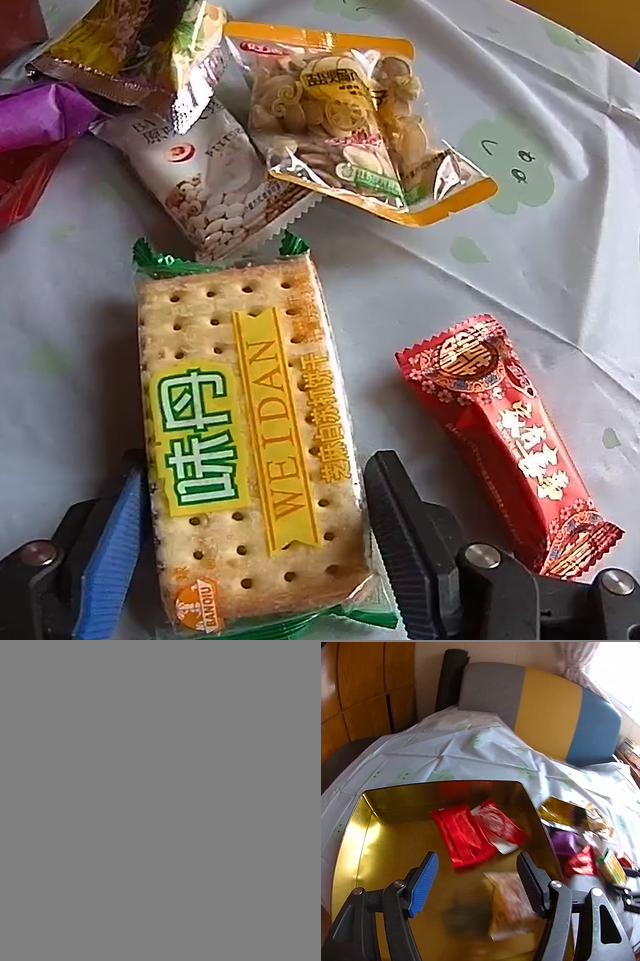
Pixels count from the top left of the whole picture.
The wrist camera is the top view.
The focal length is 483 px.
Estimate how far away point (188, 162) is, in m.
0.148
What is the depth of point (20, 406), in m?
0.129
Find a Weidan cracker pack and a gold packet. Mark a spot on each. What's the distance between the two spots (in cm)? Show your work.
Weidan cracker pack: pixel (254, 445), depth ≈ 10.6 cm
Gold packet: pixel (135, 44), depth ≈ 16.0 cm
Difference across the image ≈ 14.6 cm
Depth difference = 16.0 - 10.6 = 5.4 cm
Straight-line distance = sqrt(difference across the image^2 + depth difference^2) = sqrt(14.6^2 + 5.4^2) = 15.6 cm
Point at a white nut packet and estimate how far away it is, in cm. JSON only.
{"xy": [213, 179], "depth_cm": 14.4}
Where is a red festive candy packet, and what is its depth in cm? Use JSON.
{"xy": [505, 438], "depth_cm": 11.0}
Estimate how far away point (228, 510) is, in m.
0.101
